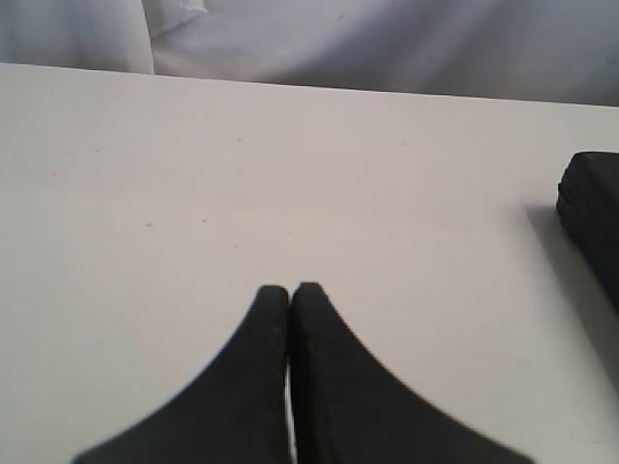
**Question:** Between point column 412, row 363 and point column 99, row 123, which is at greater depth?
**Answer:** Point column 99, row 123

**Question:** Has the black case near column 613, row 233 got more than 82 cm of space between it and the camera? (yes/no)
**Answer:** No

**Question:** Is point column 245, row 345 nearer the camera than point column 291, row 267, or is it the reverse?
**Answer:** Point column 245, row 345

